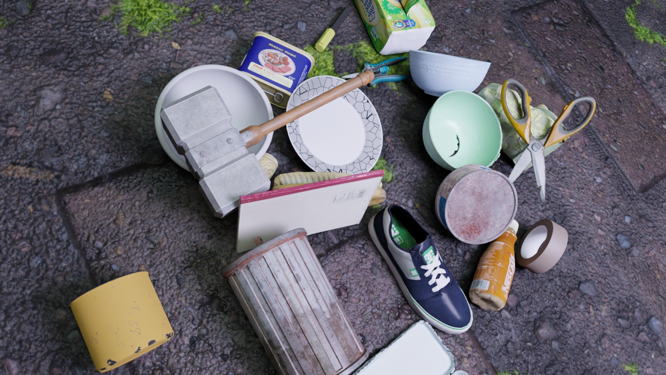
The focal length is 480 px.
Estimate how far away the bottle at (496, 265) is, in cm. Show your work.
Edge pixels: (513, 219), (487, 309)
Actual size: about 16.0 cm
Size in the image = sqrt((513 - 487)^2 + (309 - 219)^2) = 94 px
Depth = focal length * actual size / size in the image = 480 * 16.0 / 94 = 81.7 cm
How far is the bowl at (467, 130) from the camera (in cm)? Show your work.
Edge pixels: (422, 130), (502, 130)
Actual size: about 14.5 cm
Size in the image = 502 - 422 = 80 px
Depth = focal length * actual size / size in the image = 480 * 14.5 / 80 = 87.0 cm
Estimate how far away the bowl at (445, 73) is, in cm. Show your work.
Edge pixels: (409, 63), (485, 76)
Actual size: about 14.5 cm
Size in the image = sqrt((485 - 409)^2 + (76 - 63)^2) = 77 px
Depth = focal length * actual size / size in the image = 480 * 14.5 / 77 = 90.4 cm
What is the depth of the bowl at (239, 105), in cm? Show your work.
Edge pixels: (153, 117), (273, 117)
Actual size: about 18.7 cm
Size in the image = 273 - 153 = 120 px
Depth = focal length * actual size / size in the image = 480 * 18.7 / 120 = 74.8 cm
